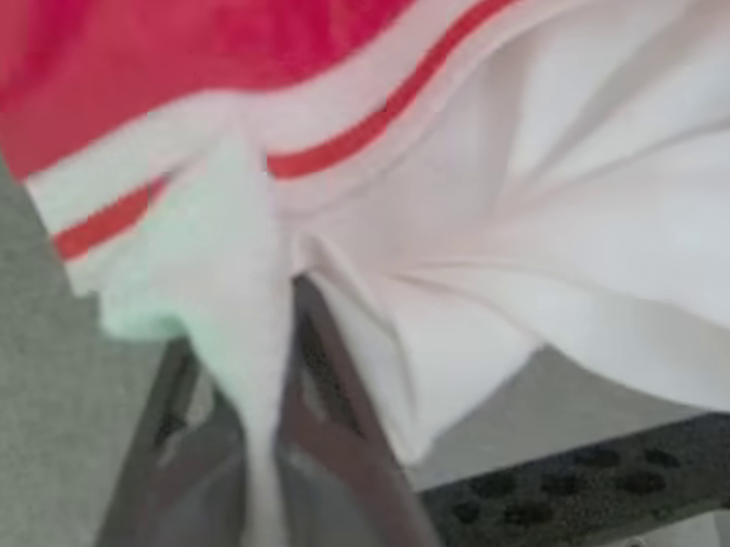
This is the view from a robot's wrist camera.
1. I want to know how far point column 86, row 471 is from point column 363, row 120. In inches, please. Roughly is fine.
around 4 inches
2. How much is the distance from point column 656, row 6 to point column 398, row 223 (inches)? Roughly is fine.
around 2 inches
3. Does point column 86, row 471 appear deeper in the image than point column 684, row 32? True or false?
true
